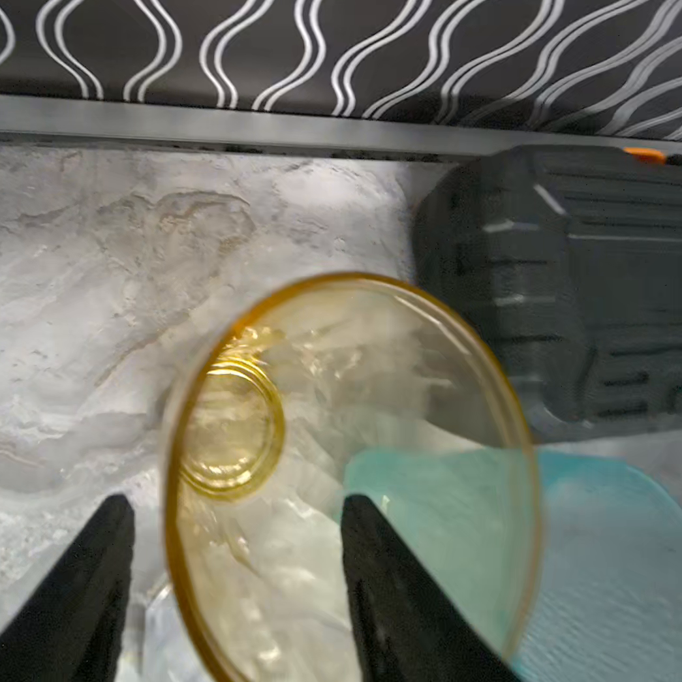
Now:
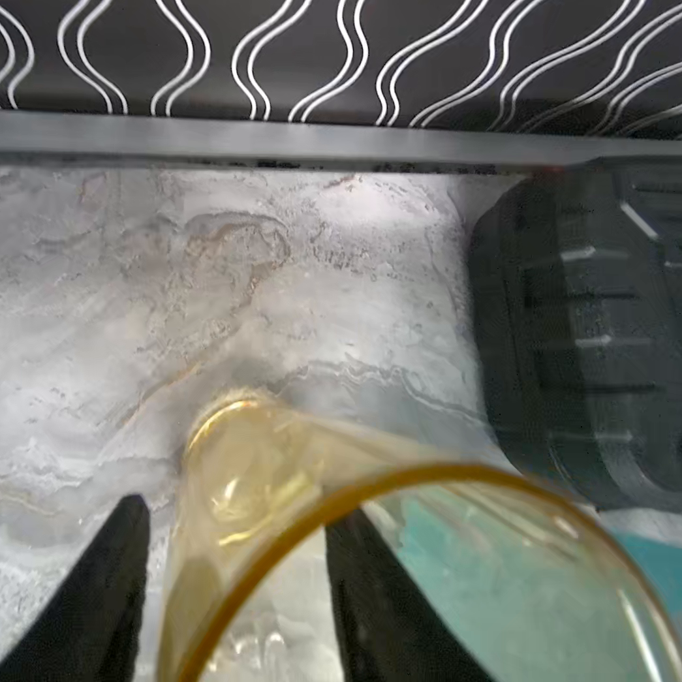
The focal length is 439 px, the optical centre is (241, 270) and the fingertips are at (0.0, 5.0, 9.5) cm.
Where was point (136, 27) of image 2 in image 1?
[112, 18]
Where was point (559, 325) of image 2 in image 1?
[483, 287]
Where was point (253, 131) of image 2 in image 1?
[220, 118]
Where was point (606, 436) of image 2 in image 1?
[517, 378]
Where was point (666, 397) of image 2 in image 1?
[566, 346]
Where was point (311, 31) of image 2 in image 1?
[273, 27]
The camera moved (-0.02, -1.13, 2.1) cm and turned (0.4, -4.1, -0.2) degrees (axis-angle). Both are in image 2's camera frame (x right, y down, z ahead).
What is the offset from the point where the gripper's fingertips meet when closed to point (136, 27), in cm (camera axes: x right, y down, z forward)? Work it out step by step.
Same point in image 1: (112, 18)
Lens distortion: small, but non-square pixels can throw off triangulation
Estimated depth ≈ 19.6 cm
Right of the camera ≈ -4.7 cm
Down from the camera ≈ -10.1 cm
From the fingertips = (right, down, depth) − fingertips = (-4.7, -10.1, 19.6) − (0.0, 5.0, 9.5) = (-4.7, -15.1, 10.1) cm
Between the fingers? no
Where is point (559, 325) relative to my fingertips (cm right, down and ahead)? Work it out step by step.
Same point in image 1: (483, 287)
Lens distortion: small
With the camera's turn undone = (483, 287) rotated by (-0.4, 4.1, 0.2) degrees = (526, 292)
Disparity in x = 526 − 559 = -33 px
Pixels from centre = 526 − 241 = 285 px
Depth = (focal length × move right − pixels from centre × move ahead) ÷ disparity = (439 × (-0.02) − 285 × 2.1) ÷ (-33) = (-8.78 − 598.5) ÷ (-33) = -607.28 ÷ (-33) = 18.4 cm
Right of the camera = (x − centre x) × depth ÷ focal length = (559 − 241) × 18.4 ÷ 439 = 13.3 cm
Down from the camera = (y − centre y) × depth ÷ focal length = (325 − 270) × 18.4 ÷ 439 = 2.3 cm
From the fingertips = (right, down, depth) − fingertips = (13.3, 2.3, 18.4) − (0.0, 5.0, 9.5) = (13.3, -2.7, 8.9) cm
Between the fingers? no
